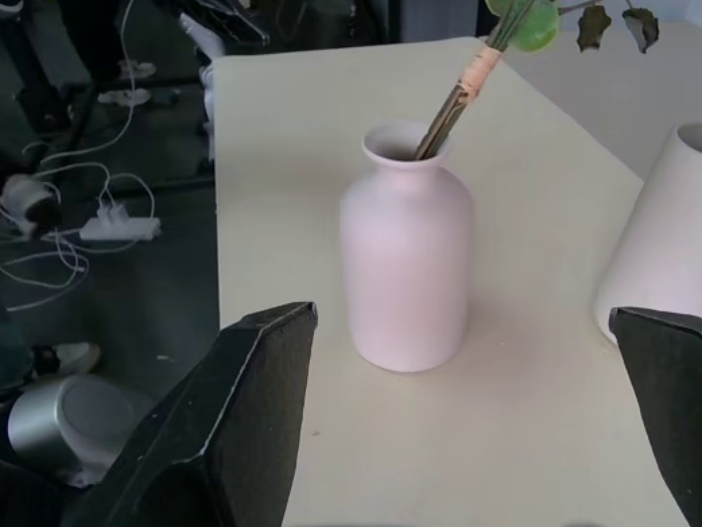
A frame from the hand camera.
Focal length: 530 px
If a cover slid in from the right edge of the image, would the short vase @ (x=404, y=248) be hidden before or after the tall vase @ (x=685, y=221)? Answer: after
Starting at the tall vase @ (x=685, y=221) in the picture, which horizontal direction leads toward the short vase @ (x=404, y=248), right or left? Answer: left
